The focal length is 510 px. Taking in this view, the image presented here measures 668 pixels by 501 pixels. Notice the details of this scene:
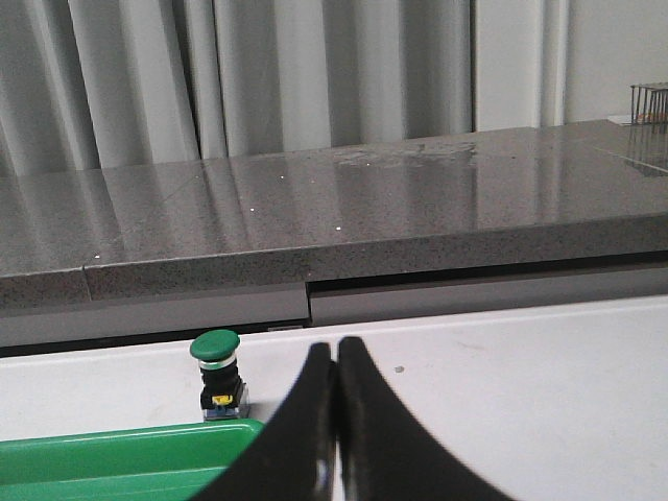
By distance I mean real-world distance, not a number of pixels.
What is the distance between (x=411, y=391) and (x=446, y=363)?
54mm

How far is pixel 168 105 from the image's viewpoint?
3.558ft

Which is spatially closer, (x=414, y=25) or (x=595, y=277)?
(x=595, y=277)

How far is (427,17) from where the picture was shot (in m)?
1.057

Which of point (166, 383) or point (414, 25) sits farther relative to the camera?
point (414, 25)

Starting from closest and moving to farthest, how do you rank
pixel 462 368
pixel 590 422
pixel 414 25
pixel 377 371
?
pixel 377 371 < pixel 590 422 < pixel 462 368 < pixel 414 25

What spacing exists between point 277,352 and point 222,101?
2.357 feet

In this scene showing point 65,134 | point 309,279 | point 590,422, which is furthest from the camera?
point 65,134

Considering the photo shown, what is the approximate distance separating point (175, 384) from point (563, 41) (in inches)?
38.29

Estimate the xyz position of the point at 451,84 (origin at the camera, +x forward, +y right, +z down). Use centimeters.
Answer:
(108.2, 25.3, -32.4)

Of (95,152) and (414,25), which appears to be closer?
(414,25)

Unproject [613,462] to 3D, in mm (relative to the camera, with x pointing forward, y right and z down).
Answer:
(355, 193, 154)

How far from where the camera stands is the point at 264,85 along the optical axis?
1.108m

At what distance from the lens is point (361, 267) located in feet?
1.764

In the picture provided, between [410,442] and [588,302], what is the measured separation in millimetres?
561

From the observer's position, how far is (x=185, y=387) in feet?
1.602

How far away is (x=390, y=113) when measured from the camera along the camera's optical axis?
1.112 metres

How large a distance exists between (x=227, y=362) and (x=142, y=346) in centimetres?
21.1

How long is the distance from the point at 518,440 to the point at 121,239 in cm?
47.9

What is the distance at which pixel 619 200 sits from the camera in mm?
578

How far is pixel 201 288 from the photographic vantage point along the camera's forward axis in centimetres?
54.4

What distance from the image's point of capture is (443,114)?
111.5 centimetres

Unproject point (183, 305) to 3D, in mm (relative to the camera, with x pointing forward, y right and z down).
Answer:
(561, -161, 73)
